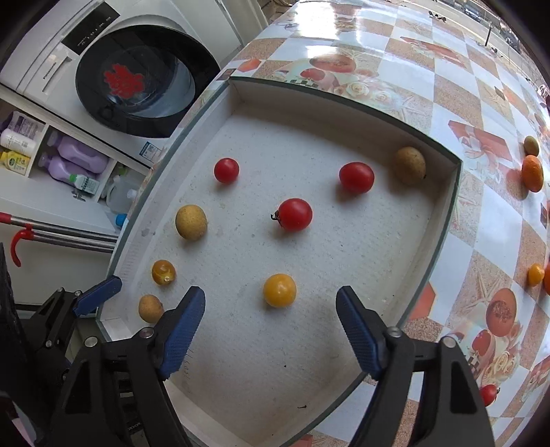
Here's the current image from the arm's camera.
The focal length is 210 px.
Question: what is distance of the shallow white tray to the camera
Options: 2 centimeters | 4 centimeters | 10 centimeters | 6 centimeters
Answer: 10 centimeters

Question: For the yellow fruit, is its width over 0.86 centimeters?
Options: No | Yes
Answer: Yes

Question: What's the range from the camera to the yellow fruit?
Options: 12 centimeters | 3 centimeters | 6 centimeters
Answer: 12 centimeters

